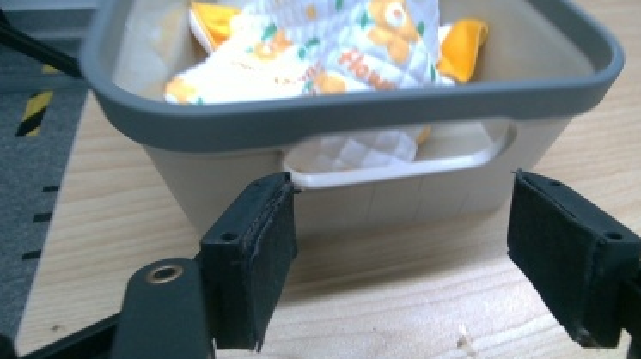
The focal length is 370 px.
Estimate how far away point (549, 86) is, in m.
0.124
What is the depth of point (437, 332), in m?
0.159
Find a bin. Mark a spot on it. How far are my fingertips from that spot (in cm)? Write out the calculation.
Where the fingertips would meet: pixel (396, 201), depth ≈ 11.4 cm
Bin: pixel (550, 64), depth ≈ 18.0 cm
Forward = object depth - fingertip depth = 18.0 - 11.4 = 6.6 cm
Right of the fingertips ≈ 8.1 cm
Down from the fingertips ≈ -6.2 cm
Distance = √(forward² + right² + down²) = √(6.6² + 8.1² + (-6.2)²) = 12.1 cm
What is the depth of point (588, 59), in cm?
15.8
